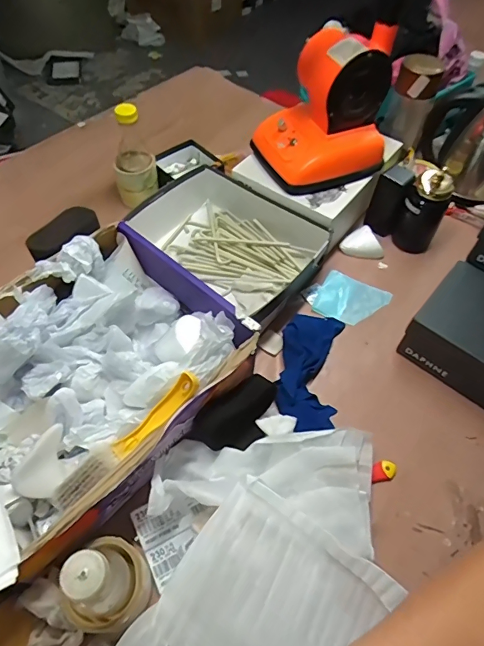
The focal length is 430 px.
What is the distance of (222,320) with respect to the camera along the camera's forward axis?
0.59m

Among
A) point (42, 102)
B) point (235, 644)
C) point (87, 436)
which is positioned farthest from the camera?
point (42, 102)

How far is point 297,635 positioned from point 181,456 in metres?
0.24

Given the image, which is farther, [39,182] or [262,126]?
[39,182]

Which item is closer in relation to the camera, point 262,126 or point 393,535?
point 393,535

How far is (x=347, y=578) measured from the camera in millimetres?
468

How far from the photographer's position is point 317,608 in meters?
0.46

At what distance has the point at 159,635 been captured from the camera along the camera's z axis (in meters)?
0.43

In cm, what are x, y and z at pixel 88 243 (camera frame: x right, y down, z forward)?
(-22.0, -11.4, 62.1)

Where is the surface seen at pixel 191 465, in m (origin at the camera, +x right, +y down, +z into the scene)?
(-0.068, 0.190, 0.581)

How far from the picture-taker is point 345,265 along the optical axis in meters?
0.87

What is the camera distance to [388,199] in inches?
32.38

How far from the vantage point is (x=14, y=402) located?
579 mm

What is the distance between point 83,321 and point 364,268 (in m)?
0.54

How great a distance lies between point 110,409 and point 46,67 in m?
2.47

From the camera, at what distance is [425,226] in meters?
0.83

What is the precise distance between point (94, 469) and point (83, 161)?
0.63 m

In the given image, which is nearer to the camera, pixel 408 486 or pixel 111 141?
pixel 408 486

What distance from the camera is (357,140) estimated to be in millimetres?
772

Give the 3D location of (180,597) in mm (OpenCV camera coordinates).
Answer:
(-64, 286, 454)

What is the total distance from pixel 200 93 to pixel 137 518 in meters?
0.96

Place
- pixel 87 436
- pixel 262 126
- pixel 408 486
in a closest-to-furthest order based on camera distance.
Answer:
pixel 87 436 < pixel 408 486 < pixel 262 126

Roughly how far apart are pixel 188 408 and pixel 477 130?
86.2 centimetres
